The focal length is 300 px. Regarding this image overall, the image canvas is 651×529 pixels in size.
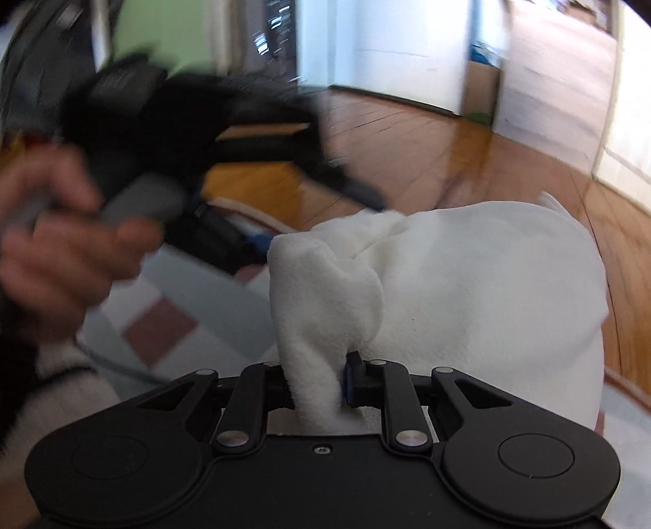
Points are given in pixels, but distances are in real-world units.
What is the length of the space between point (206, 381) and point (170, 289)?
26.5cm

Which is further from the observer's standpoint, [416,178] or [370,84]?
[370,84]

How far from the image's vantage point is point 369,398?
96 millimetres

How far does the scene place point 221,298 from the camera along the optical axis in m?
0.303

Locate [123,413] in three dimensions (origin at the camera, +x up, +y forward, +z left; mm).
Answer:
(-32, 59, 50)

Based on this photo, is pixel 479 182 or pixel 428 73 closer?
pixel 479 182

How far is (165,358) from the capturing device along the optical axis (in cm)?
24.8

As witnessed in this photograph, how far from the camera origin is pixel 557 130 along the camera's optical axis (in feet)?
2.433

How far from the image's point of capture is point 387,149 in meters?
0.611

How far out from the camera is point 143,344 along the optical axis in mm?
258

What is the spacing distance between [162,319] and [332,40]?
1.647 metres

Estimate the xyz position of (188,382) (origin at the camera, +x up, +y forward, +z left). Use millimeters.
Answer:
(-30, 82, 40)

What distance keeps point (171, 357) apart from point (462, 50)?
1366mm

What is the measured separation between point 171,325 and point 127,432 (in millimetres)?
248

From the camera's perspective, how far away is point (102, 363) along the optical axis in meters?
0.238

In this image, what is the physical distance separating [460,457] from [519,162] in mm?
829

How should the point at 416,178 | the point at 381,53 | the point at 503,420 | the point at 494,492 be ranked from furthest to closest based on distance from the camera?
1. the point at 381,53
2. the point at 416,178
3. the point at 503,420
4. the point at 494,492

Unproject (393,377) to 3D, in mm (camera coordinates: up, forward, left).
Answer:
(-29, 89, -22)

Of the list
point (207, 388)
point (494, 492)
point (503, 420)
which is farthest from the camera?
point (207, 388)

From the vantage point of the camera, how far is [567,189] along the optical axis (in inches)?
20.97

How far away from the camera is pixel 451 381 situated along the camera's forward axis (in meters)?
0.083

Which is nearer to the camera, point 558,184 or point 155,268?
point 155,268

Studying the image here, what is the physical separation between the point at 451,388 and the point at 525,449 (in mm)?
33
